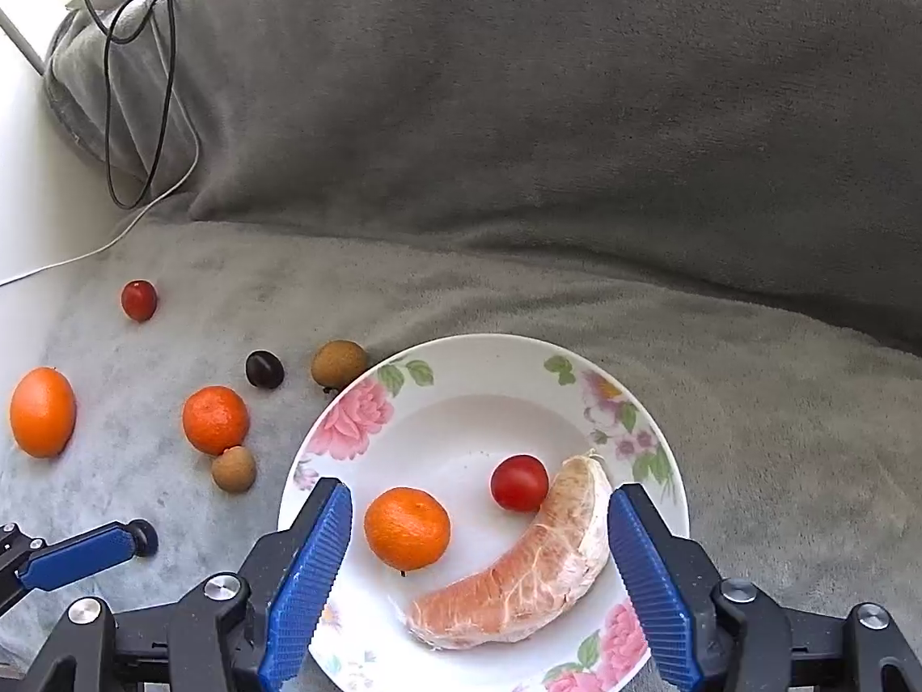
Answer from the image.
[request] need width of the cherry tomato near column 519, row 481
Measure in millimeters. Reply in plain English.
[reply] Around 25 millimetres across.
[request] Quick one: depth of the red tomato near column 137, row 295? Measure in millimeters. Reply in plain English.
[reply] Estimated at 325 millimetres.
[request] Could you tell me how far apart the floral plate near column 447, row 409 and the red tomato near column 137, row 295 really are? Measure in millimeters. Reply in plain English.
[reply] That's roughly 279 millimetres.
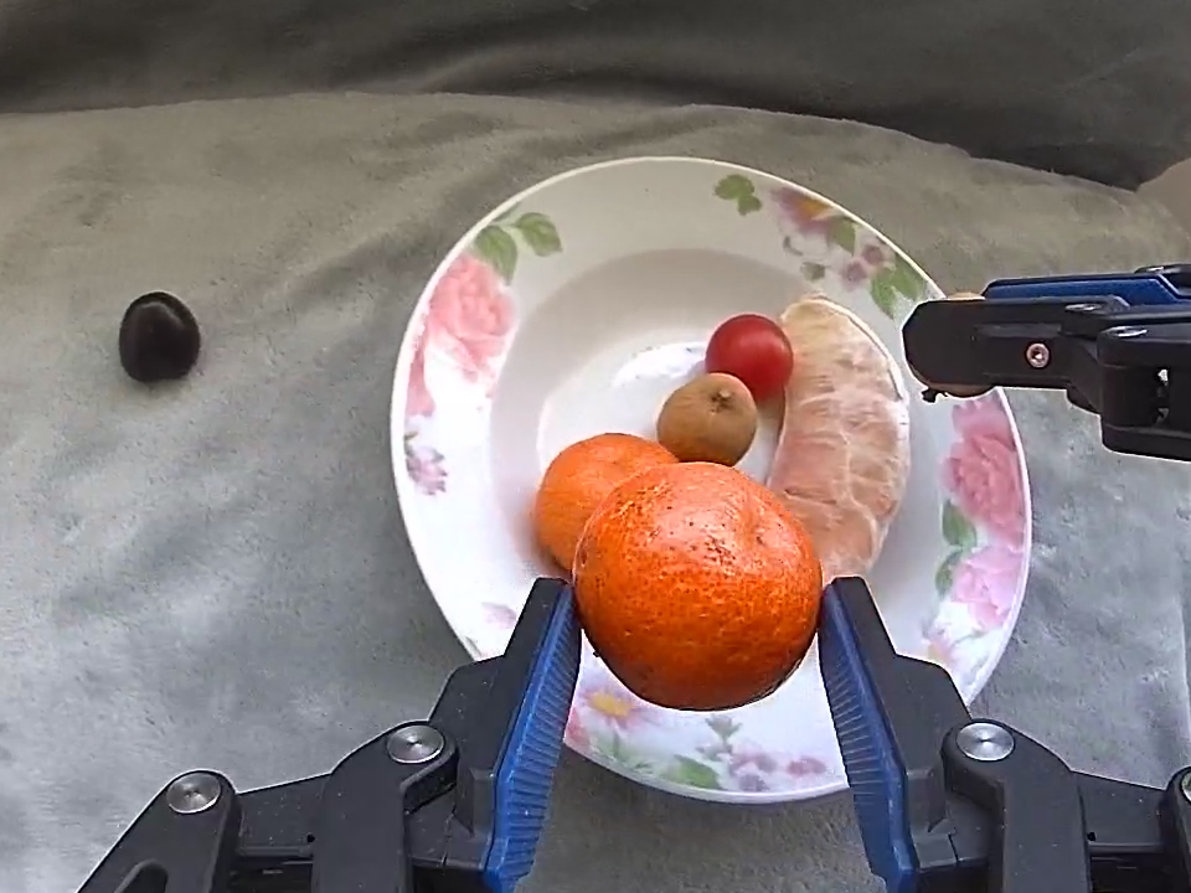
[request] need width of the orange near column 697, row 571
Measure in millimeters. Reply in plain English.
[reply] Around 39 millimetres across.
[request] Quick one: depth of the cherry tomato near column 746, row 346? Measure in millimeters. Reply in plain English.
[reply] Estimated at 212 millimetres.
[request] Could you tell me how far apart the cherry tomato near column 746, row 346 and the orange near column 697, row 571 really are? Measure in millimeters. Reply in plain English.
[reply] That's roughly 115 millimetres.
